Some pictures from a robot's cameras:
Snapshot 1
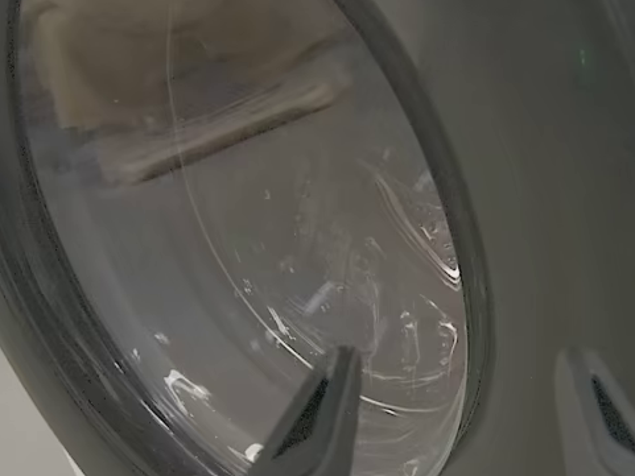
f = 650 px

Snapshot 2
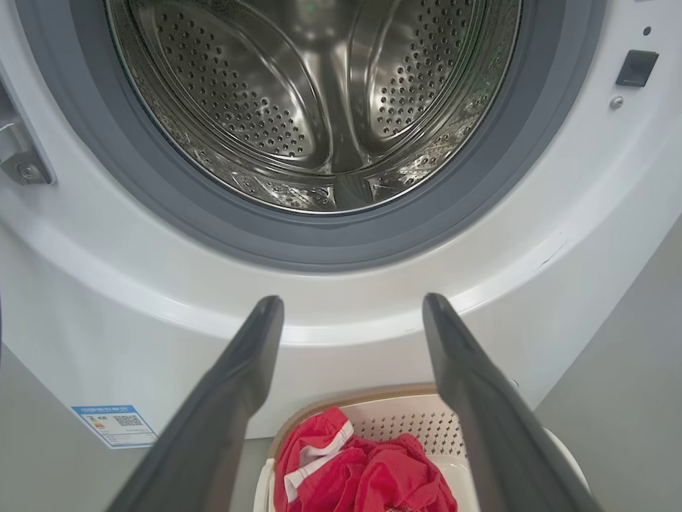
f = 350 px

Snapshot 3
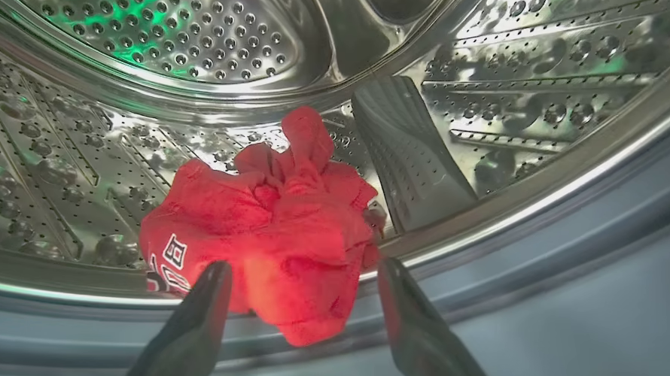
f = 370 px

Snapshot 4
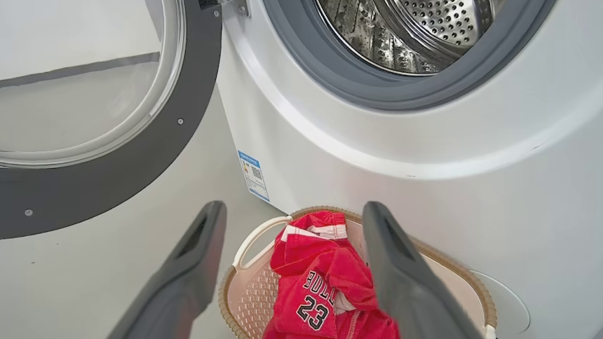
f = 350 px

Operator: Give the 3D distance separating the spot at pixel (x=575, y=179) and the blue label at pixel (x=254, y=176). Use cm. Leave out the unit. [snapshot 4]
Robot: 54.1
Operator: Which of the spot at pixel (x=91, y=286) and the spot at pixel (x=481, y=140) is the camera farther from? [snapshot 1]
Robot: spot at pixel (x=91, y=286)
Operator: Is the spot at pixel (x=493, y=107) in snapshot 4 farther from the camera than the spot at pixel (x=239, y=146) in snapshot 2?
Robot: no
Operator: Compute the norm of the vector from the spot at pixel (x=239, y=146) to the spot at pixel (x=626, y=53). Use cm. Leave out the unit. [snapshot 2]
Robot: 55.3
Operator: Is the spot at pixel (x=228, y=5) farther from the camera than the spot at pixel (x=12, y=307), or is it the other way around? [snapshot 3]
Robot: spot at pixel (x=228, y=5)
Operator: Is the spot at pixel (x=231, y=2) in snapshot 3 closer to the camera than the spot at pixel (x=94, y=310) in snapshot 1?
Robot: yes
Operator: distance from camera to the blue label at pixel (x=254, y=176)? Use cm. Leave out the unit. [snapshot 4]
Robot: 72.5
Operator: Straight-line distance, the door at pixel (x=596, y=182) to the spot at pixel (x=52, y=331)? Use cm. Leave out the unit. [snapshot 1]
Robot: 37.8
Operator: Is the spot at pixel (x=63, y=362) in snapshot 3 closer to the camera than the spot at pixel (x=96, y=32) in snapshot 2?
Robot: yes
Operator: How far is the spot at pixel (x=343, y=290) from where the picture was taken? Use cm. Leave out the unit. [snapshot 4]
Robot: 41.3
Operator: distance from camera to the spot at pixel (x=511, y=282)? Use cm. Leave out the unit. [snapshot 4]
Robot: 40.3
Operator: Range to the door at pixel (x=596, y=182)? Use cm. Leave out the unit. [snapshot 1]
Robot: 15.7
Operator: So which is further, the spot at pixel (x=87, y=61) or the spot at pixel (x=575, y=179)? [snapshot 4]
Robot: spot at pixel (x=87, y=61)
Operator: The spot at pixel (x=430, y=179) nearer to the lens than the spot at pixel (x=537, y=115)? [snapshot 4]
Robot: no
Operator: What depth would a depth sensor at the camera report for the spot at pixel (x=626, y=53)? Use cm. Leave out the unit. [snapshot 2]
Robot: 22.3
